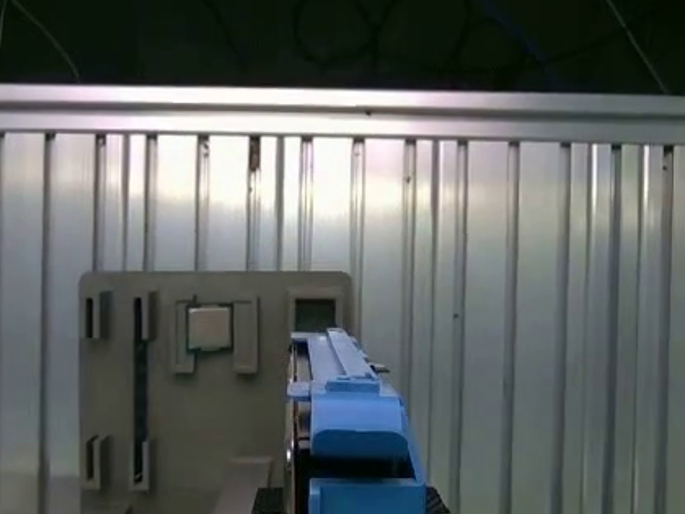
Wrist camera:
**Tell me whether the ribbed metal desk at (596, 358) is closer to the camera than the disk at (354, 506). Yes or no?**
no

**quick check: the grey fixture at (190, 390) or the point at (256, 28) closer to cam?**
the grey fixture at (190, 390)

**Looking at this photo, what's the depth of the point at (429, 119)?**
50.6 centimetres

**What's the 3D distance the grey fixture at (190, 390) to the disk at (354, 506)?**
39.3 centimetres

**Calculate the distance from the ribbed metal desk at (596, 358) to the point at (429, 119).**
22.5 centimetres

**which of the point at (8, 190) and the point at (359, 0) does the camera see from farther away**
the point at (359, 0)

